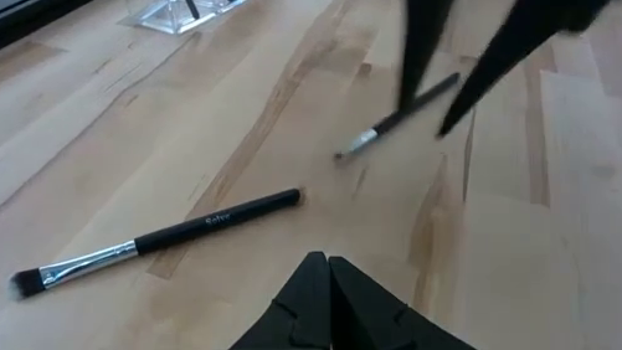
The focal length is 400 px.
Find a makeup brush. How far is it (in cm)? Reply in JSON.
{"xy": [31, 281], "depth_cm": 17.0}
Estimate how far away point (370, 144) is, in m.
0.24
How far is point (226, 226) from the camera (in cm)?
19.9
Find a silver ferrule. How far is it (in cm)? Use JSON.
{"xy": [75, 267], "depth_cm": 17.8}
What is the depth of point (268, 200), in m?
0.20
